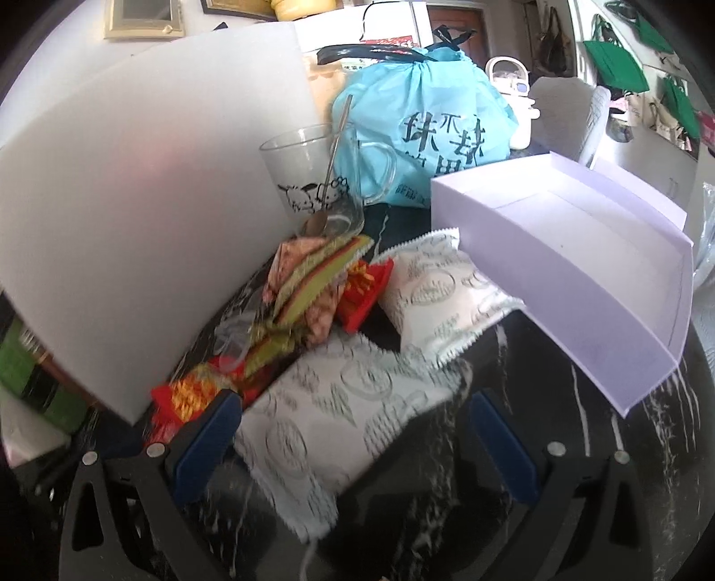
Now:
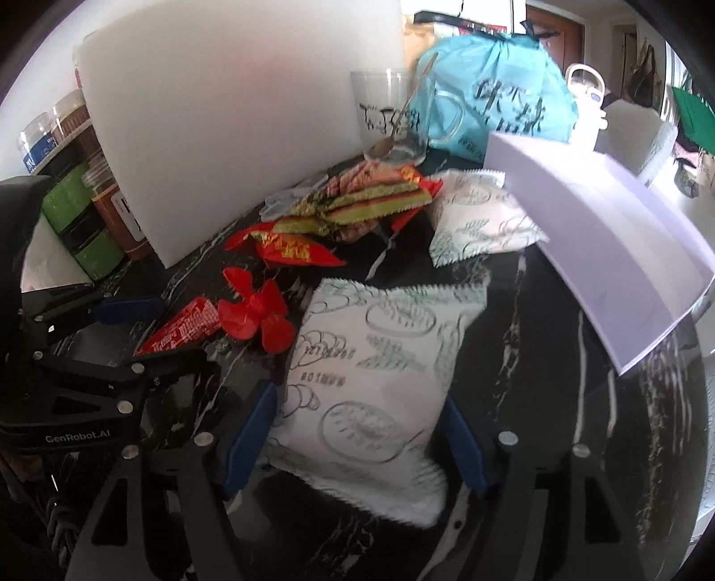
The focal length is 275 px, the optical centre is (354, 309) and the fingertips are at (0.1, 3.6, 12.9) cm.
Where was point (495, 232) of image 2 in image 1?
[468, 323]
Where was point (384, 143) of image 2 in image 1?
[315, 217]
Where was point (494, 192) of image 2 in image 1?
[457, 275]
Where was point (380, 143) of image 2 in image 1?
[312, 218]
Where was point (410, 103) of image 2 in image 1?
[333, 165]
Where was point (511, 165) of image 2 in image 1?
[463, 217]
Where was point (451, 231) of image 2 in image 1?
[420, 345]
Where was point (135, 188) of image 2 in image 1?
[68, 356]
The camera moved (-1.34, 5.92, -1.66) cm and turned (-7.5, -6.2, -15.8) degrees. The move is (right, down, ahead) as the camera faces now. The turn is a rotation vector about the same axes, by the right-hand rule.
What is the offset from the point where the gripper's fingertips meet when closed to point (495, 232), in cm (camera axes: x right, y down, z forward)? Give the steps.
In image 1: (468, 323)
Lens distortion: too large to triangulate
Depth by eye ≈ 15.6 cm
Right of the camera ≈ 9.1 cm
Down from the camera ≈ -5.0 cm
From the fingertips = (right, down, depth) - fingertips = (9.1, -5.0, 15.6) - (0.1, 3.6, 12.9) = (9.0, -8.6, 2.7) cm
Between the fingers? no
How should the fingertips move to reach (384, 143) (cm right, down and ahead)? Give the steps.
In image 1: (315, 217)
Lens distortion: too large to triangulate
Depth by eye ≈ 24.3 cm
Right of the camera ≈ 3.0 cm
Down from the camera ≈ -17.0 cm
From the fingertips = (right, down, depth) - fingertips = (3.0, -17.0, 24.3) - (0.1, 3.6, 12.9) = (2.9, -20.6, 11.4) cm
Between the fingers? no
